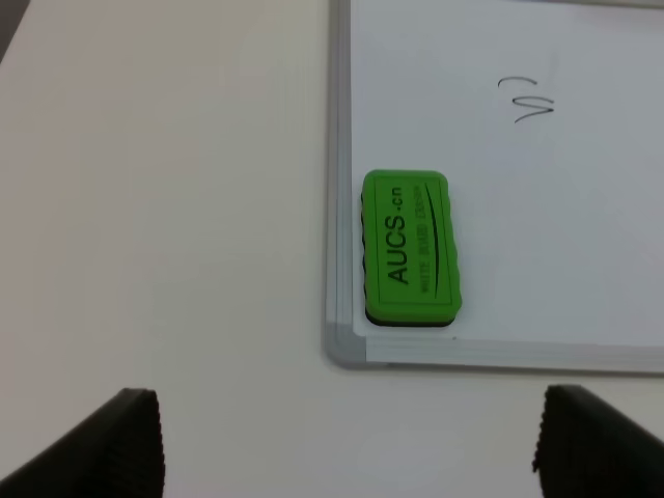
The spot at [213, 475] sits 34.3 cm from the camera.
The camera's distance to the eraser at [408, 249] comes out to 40.1 cm.
Of the spot at [208, 158] and the spot at [161, 355], nearest the camera position is the spot at [161, 355].
Of the two, the spot at [572, 168] and the spot at [136, 341], the farther is the spot at [572, 168].
The spot at [572, 168] lies at a distance from the eraser at [408, 249] of about 16.9 cm.
